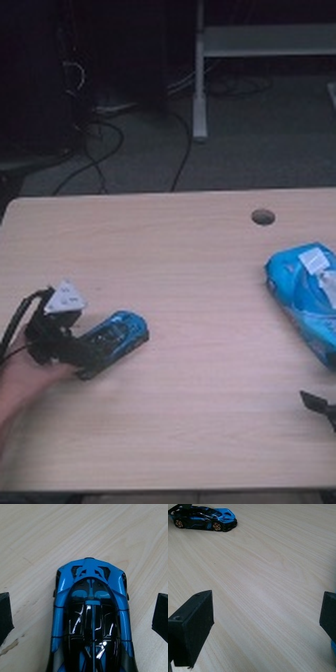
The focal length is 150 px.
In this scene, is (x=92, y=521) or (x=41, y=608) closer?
(x=41, y=608)

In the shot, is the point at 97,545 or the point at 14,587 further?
the point at 97,545

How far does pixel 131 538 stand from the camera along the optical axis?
20.8 centimetres

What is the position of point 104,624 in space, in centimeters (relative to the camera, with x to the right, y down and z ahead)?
(1.5, 2.8, 11.6)

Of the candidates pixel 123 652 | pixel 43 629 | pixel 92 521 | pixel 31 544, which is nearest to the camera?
pixel 123 652

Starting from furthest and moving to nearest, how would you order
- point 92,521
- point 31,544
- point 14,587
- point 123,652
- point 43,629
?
point 92,521 → point 31,544 → point 14,587 → point 43,629 → point 123,652

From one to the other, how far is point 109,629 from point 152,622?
0.101 ft

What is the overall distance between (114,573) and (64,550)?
0.081 m

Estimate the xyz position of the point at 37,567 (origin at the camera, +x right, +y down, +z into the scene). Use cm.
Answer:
(-5.6, -2.4, 17.8)

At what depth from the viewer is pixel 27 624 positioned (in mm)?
144

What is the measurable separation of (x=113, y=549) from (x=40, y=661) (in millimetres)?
153

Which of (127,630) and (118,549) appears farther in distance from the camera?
(118,549)

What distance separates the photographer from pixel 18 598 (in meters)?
0.157

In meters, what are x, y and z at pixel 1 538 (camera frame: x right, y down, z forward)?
(-0.114, -0.070, 0.200)

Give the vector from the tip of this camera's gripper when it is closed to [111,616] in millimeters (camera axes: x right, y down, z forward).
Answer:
(23, 14, 6)

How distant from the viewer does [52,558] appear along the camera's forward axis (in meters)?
0.185

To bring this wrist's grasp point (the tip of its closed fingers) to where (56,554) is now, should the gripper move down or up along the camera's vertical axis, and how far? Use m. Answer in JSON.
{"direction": "up", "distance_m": 0.049}

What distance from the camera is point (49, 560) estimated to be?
0.184 m

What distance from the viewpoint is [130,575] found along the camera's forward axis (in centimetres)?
17.9

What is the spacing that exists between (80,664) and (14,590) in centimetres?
10.7

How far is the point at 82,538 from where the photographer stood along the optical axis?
20.4 cm

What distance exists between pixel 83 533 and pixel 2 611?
0.544 feet

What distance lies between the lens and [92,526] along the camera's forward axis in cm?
21.7

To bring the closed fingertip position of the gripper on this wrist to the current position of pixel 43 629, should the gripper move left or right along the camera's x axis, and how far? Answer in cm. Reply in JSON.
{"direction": "left", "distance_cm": 3.7}

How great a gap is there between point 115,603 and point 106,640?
32 millimetres

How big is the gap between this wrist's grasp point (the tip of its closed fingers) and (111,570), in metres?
0.047

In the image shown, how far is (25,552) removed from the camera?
189 mm
